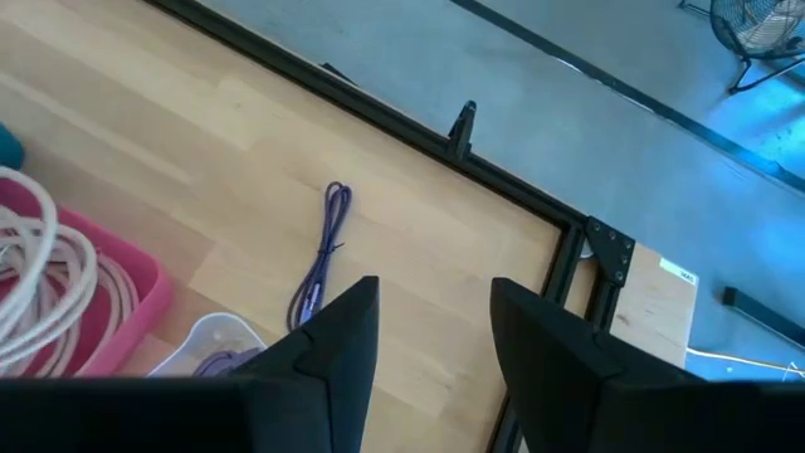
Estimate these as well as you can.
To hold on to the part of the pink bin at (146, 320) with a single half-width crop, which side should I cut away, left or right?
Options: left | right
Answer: right
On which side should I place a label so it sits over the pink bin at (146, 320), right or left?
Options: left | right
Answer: left
